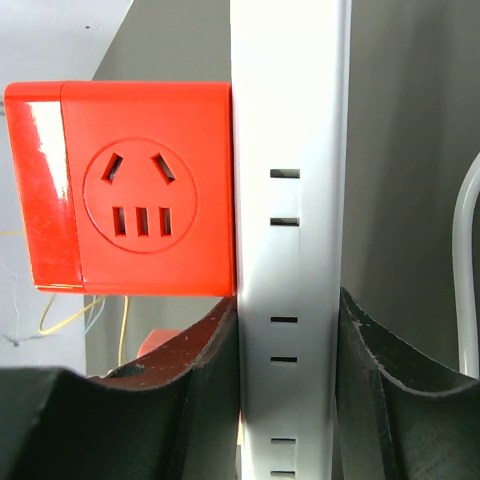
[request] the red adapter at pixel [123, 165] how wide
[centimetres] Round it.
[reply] Approximately 6 cm
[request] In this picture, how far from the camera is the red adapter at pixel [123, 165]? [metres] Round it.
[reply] Approximately 0.10 m
